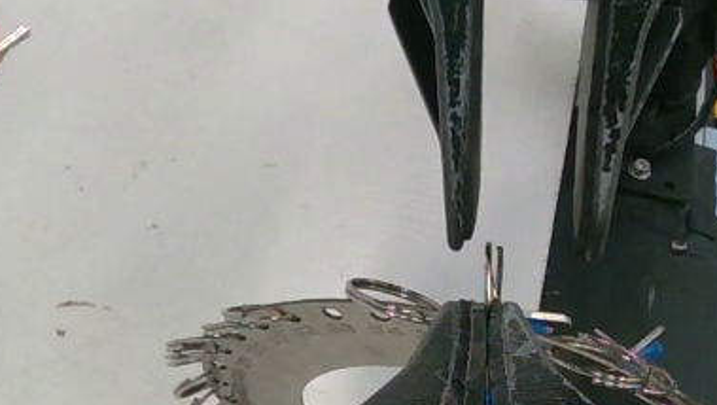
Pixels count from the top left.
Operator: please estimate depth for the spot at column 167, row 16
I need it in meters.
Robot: 0.546
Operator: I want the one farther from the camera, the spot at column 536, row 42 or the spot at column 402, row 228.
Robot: spot at column 536, row 42
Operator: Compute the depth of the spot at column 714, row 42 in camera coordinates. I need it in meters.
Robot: 0.437
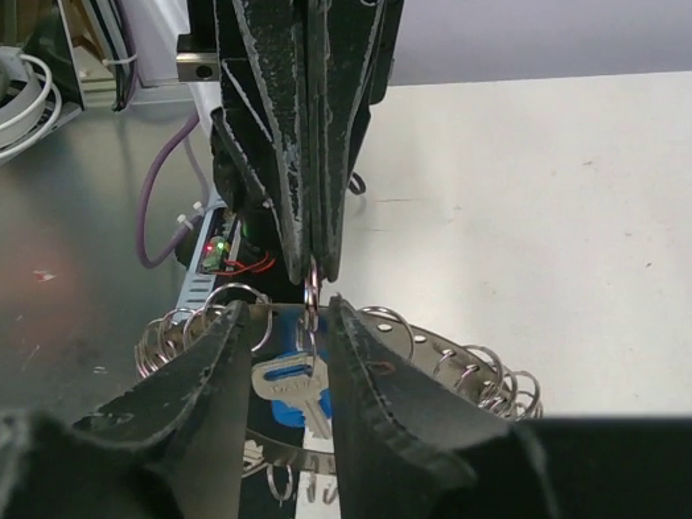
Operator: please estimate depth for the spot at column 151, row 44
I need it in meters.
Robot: 0.718
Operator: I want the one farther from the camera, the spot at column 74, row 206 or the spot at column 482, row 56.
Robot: spot at column 482, row 56
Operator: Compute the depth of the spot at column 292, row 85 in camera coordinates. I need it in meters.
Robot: 0.155
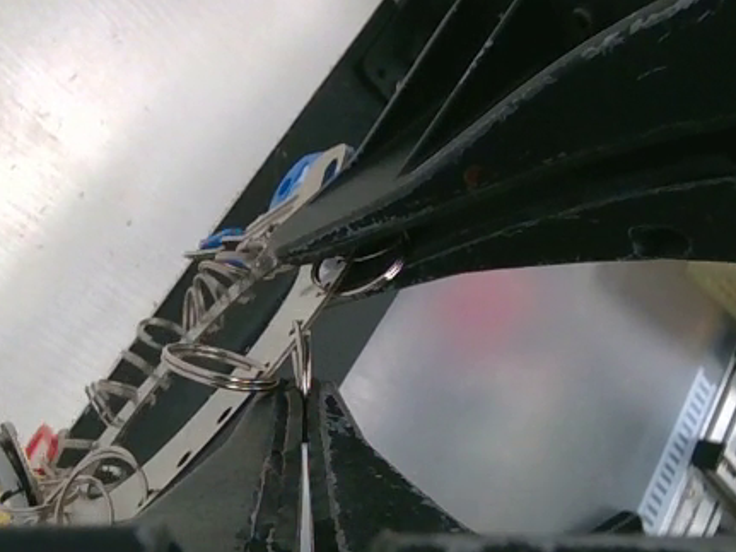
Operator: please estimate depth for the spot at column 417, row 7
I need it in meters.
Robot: 0.506
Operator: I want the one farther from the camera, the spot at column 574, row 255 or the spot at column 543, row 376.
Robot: spot at column 543, row 376
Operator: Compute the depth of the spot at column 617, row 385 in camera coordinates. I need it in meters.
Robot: 0.649
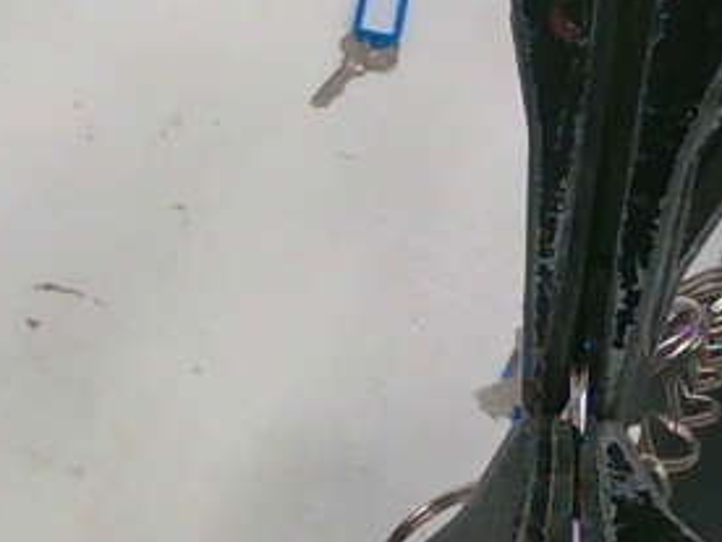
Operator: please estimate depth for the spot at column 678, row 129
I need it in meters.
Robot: 0.130
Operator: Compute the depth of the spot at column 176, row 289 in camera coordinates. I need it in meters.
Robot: 0.454
